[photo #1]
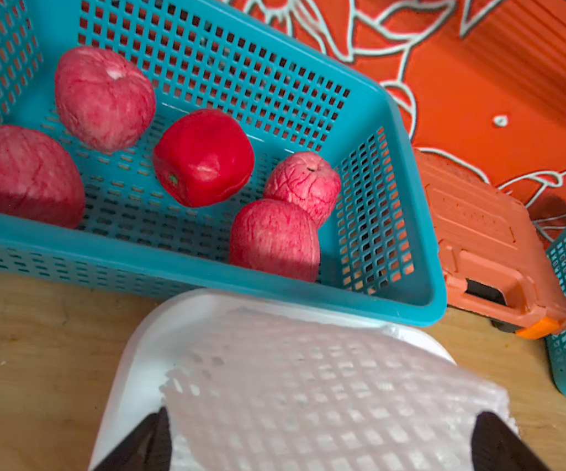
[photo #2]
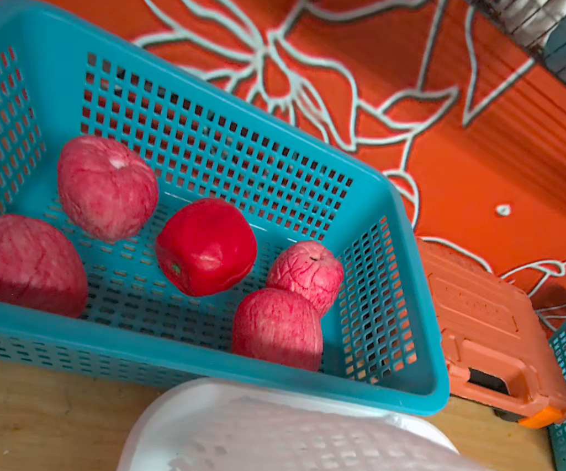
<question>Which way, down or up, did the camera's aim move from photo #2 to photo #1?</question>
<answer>down</answer>
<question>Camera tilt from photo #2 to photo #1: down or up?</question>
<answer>down</answer>
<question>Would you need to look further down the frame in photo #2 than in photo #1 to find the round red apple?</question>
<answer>yes</answer>
